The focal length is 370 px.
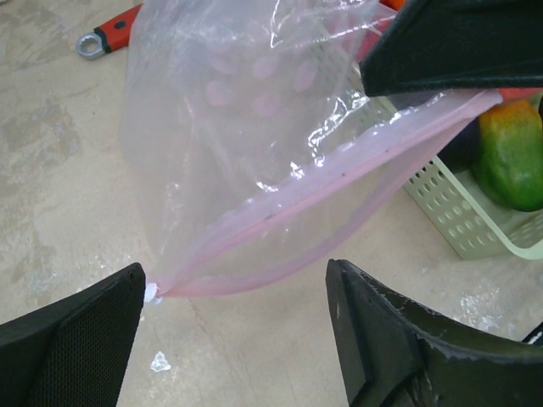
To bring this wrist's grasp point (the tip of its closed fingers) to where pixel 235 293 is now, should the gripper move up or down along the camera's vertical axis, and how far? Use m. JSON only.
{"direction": "down", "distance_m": 0.057}

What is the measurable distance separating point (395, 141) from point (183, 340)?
27.1 centimetres

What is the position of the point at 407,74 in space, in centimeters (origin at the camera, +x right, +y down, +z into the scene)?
(4.4, -4.2, 11.9)

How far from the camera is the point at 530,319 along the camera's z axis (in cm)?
32.7

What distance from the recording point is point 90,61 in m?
0.408

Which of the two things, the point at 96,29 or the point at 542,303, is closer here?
the point at 542,303

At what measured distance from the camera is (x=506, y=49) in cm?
10.4

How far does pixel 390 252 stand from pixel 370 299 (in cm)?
25.7

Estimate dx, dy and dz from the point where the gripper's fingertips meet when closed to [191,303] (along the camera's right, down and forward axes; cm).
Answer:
(-6.1, 6.5, 18.2)

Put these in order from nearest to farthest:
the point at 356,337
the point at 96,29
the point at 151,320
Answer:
the point at 356,337 → the point at 151,320 → the point at 96,29

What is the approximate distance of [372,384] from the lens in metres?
0.093

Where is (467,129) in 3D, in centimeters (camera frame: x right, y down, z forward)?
(16.4, -6.2, 30.8)

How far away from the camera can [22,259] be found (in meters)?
0.340

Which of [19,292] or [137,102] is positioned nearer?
[19,292]

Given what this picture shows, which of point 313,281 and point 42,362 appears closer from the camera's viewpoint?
point 42,362

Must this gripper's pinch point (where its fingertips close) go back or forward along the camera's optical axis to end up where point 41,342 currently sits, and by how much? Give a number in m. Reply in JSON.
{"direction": "back", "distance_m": 0.079}

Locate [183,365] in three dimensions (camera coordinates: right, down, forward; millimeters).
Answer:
(-77, 142, 314)

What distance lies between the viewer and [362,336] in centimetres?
10.1

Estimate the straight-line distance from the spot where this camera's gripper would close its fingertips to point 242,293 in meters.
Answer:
0.194

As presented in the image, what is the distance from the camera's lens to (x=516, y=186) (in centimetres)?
31.6

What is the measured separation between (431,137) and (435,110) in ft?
0.035

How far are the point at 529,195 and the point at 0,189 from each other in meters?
0.499

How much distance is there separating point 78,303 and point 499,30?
0.136m

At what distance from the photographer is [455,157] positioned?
318 millimetres

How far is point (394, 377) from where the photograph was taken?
7.7cm

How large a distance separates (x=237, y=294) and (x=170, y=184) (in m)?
0.125

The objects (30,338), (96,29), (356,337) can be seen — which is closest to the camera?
(30,338)
